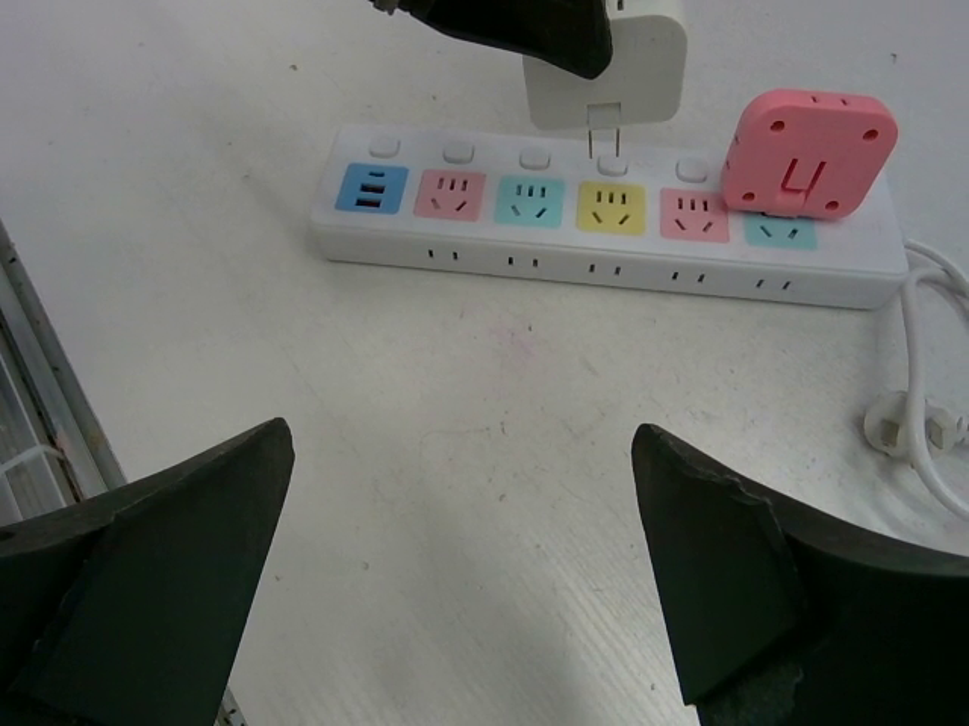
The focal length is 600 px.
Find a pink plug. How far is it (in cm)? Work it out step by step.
Position in the image: (809, 152)
Edge pixels: (730, 147), (885, 162)
Apparent size = sqrt((885 - 730)^2 + (162 - 147)^2) = 156 px
Real size: about 6.8 cm
Depth = focal length * real size / apparent size = 600 * 6.8 / 156 = 26.2 cm
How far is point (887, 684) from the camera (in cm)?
6.0
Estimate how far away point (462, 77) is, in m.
0.402
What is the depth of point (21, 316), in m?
0.323
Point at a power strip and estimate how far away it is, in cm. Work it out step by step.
Position in the image: (412, 197)
Edge pixels: (320, 187), (902, 241)
Apparent size = sqrt((902 - 320)^2 + (241 - 187)^2) = 584 px
Real size: about 29.7 cm
Depth = focal length * real size / apparent size = 600 * 29.7 / 584 = 30.5 cm
